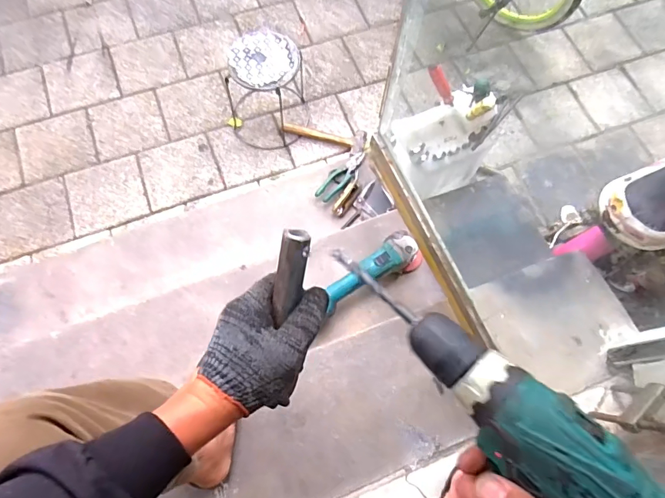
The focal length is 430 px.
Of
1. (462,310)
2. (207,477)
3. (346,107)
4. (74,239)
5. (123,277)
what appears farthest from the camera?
(346,107)

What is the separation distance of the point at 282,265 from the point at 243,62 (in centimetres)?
114.9

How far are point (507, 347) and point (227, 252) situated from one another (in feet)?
2.48

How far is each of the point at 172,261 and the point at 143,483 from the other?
918 millimetres

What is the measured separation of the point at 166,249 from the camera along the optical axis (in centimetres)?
118.6

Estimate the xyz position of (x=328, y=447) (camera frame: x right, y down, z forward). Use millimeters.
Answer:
(-7, 368, 795)

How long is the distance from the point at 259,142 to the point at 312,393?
997mm

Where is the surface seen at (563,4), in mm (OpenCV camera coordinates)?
(795, -844, 1477)

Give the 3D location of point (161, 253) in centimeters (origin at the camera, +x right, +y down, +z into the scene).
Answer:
(-47.1, 1.4, 118.1)

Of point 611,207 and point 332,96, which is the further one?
point 332,96

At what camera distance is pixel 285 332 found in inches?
14.53

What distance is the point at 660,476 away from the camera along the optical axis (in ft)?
2.31

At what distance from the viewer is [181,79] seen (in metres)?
1.64

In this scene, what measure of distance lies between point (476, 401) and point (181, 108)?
156.9cm

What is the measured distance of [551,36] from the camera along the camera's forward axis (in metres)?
1.76

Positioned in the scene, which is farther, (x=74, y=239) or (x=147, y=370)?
(x=74, y=239)

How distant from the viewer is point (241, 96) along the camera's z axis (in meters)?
1.58

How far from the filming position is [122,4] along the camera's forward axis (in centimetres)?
177.3

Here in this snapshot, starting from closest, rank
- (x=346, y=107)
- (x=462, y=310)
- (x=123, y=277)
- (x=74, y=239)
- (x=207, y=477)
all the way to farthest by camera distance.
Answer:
(x=207, y=477), (x=462, y=310), (x=123, y=277), (x=74, y=239), (x=346, y=107)

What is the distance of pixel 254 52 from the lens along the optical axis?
52.78 inches

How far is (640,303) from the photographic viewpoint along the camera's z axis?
4.433 ft

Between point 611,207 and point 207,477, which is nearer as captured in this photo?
point 207,477

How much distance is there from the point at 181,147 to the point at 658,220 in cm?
137.5
